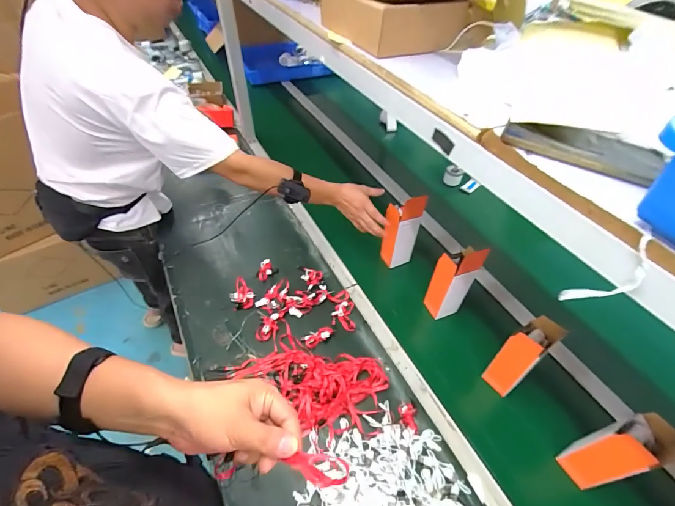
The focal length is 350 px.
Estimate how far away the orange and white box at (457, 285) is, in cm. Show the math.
Edge pixels: (471, 247), (432, 317)
True size ~ 18.5 cm
Size in the image = sqrt((471 - 432)**2 + (317 - 247)**2) = 80 px
Distance = focal length * true size / size in the image = 350 * 18.5 / 80 = 80.9 cm
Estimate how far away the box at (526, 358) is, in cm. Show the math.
Edge pixels: (552, 320), (490, 386)
True size ~ 18.1 cm
Size in the image = sqrt((552 - 490)**2 + (386 - 320)**2) = 91 px
Distance = focal length * true size / size in the image = 350 * 18.1 / 91 = 69.6 cm
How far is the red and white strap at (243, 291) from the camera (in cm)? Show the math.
Edge pixels: (241, 277), (241, 309)
True size ~ 8.3 cm
Size in the image = 309 - 277 = 32 px
Distance = focal length * true size / size in the image = 350 * 8.3 / 32 = 90.8 cm
